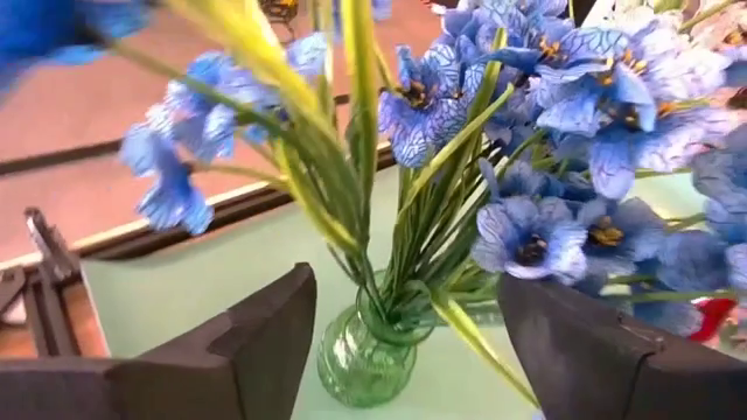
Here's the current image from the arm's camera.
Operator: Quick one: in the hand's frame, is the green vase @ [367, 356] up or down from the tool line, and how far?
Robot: Down: 12.0 cm.
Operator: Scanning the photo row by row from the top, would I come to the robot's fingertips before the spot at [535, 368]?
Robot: Yep.
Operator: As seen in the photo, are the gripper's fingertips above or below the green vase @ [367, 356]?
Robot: Above.
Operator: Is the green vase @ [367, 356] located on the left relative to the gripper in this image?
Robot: Yep.
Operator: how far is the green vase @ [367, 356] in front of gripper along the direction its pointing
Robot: Roughly 10.8 cm.
